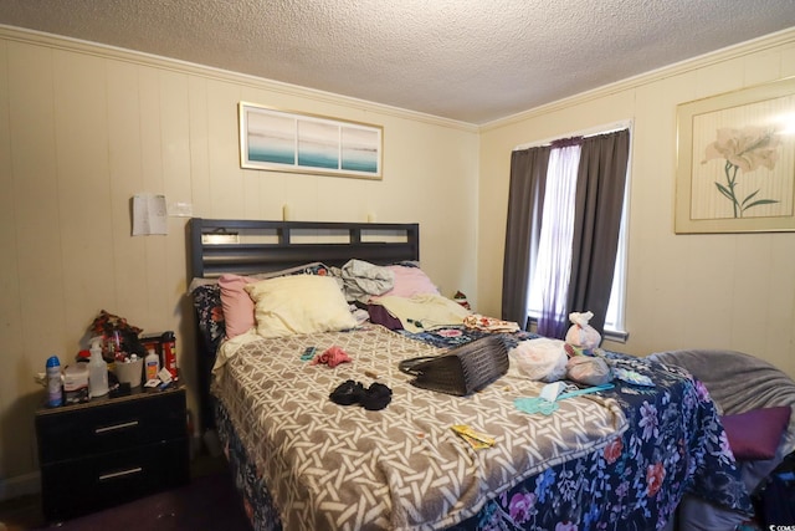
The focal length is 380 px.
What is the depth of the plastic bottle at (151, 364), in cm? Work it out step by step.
Edge pixels: (151, 348), (152, 380)
Actual size ≈ 16.4 cm
Size in the image = sqrt((152 - 151)^2 + (380 - 348)^2) = 32 px
Depth = focal length * actual size / size in the image = 380 * 16.4 / 32 = 194.7 cm
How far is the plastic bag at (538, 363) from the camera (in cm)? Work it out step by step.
Edge pixels: (509, 360), (568, 360)
Actual size ≈ 23.5 cm
Size in the image = 568 - 509 = 59 px
Depth = focal length * actual size / size in the image = 380 * 23.5 / 59 = 151.4 cm
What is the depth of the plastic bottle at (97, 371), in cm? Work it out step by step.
Edge pixels: (95, 337), (99, 397)
Actual size ≈ 29.1 cm
Size in the image = sqrt((99 - 95)^2 + (397 - 337)^2) = 60 px
Depth = focal length * actual size / size in the image = 380 * 29.1 / 60 = 184.3 cm
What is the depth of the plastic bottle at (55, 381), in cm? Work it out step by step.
Edge pixels: (53, 355), (55, 407)
Actual size ≈ 24.2 cm
Size in the image = sqrt((55 - 53)^2 + (407 - 355)^2) = 52 px
Depth = focal length * actual size / size in the image = 380 * 24.2 / 52 = 176.8 cm
